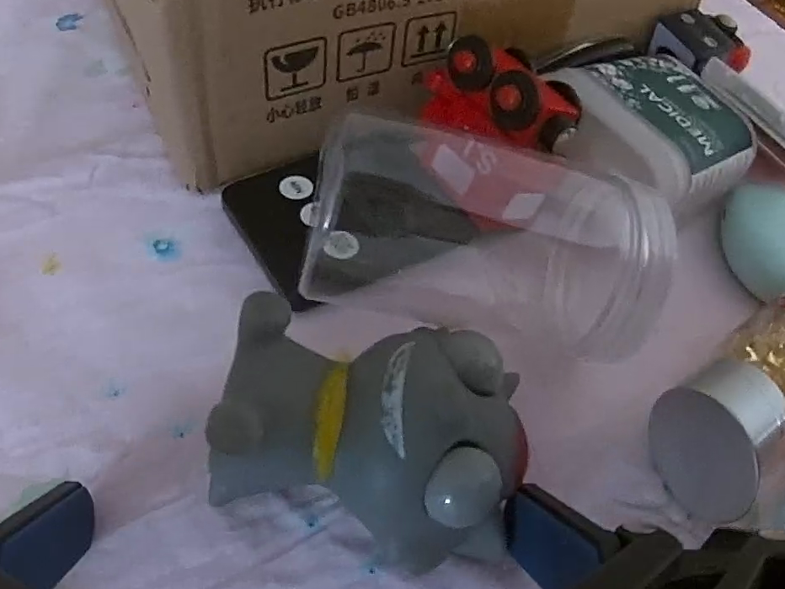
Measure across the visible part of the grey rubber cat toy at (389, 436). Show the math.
Physical span ≈ 6.7 cm
Edges: (223, 388), (524, 475)
Span in pixels = √((524 − 223)² + (475 − 388)²) = 313 px
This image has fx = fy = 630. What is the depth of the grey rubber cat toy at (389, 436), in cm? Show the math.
Depth = focal length × physical span / span in pixels = 630 × 6.7 / 313 = 13.5 cm
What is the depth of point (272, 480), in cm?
13.4
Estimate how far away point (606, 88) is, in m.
0.178
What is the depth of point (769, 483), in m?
0.118
